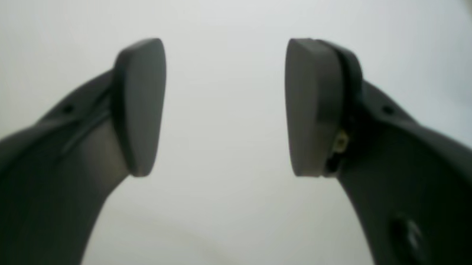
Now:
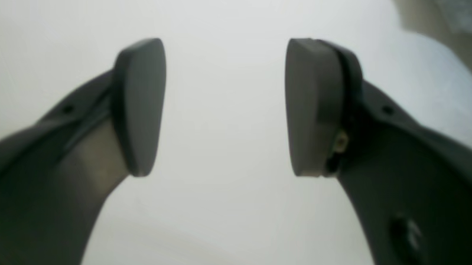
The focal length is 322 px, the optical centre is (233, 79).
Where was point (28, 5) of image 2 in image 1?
[120, 35]
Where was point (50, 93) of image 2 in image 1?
hidden
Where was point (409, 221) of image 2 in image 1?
on the gripper
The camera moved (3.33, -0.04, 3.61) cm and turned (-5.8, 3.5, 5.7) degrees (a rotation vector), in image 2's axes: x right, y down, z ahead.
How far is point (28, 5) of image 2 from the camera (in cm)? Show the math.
Same point in image 1: (120, 35)
Lens distortion: small
Without the rotation = (120, 35) rotated by (5.8, -3.5, -5.7) degrees = (89, 13)
Disparity in x = 89 − 28 = 61 px
Pixels from centre = 89 − 233 = -144 px
Depth = (focal length × move right − pixels from centre × move ahead) / disparity = (322 × 3.33 − (-144) × 3.61) / 61 = (1072.26 − (-519.84)) / 61 = 1592.1 / 61 = 26.1 cm
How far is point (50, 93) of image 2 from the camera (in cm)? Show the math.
Same point in image 1: hidden, so can't triangulate
Depth by eye ≈ 25.4 cm
